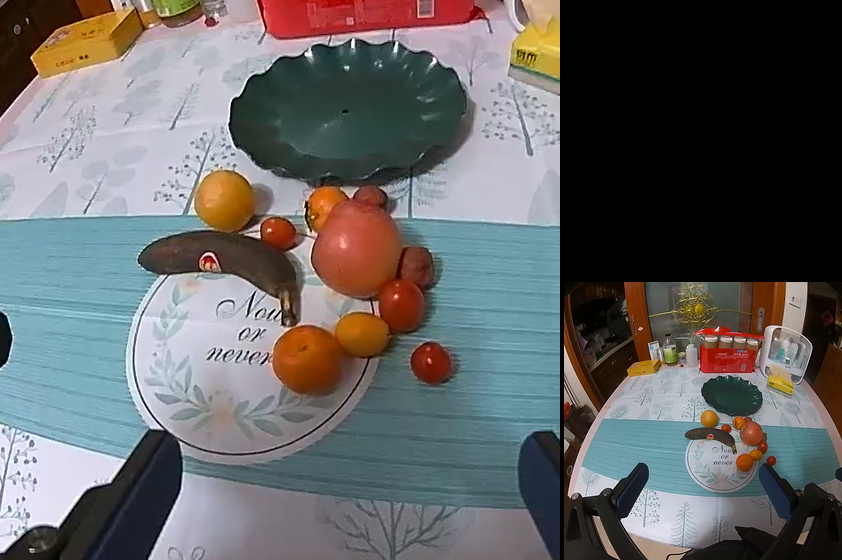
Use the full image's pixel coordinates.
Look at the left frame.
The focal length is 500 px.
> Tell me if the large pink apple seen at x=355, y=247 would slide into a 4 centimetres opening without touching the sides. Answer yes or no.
no
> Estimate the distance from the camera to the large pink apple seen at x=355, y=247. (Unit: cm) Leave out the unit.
33.9
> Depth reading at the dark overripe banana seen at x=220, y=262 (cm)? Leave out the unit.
38.4
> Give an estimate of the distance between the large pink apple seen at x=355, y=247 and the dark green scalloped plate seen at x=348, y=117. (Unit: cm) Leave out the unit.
21.6
